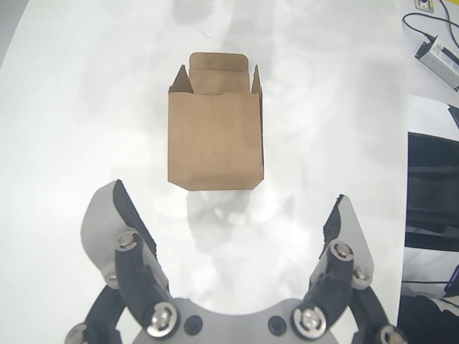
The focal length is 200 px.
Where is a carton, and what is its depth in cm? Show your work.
Location: (215, 140)
Edge pixels: (168, 121), (262, 121)
Size in the image = 262 - 168 = 94 px
Real size ≈ 8.3 cm
Depth = focal length * real size / size in the image = 200 * 8.3 / 94 = 17.7 cm
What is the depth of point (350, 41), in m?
0.278
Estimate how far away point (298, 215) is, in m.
0.245
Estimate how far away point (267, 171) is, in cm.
25.0
